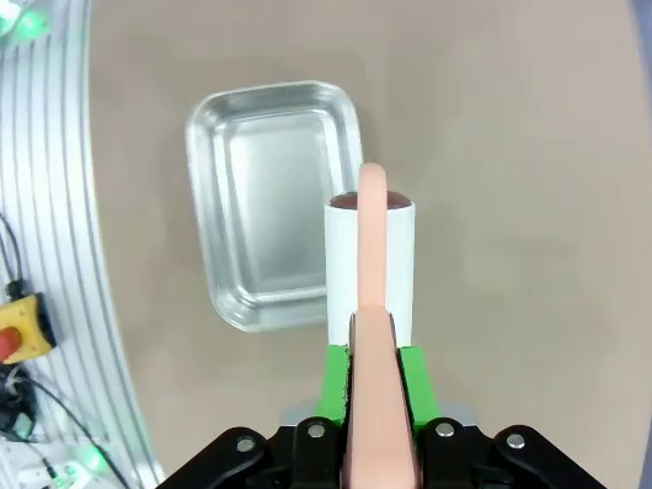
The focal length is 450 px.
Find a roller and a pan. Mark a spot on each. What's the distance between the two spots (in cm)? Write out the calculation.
Roller: at (370, 262), depth ≈ 16.2 cm
Pan: at (274, 195), depth ≈ 37.9 cm
Gap across the image ≈ 11.0 cm
Depth gap = 37.9 - 16.2 = 21.7 cm
Distance = sqrt(gap across the image^2 + depth gap^2) = sqrt(11.0^2 + 21.7^2) = 24.3 cm
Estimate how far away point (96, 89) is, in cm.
33.3
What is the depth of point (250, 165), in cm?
37.1
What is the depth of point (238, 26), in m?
0.35
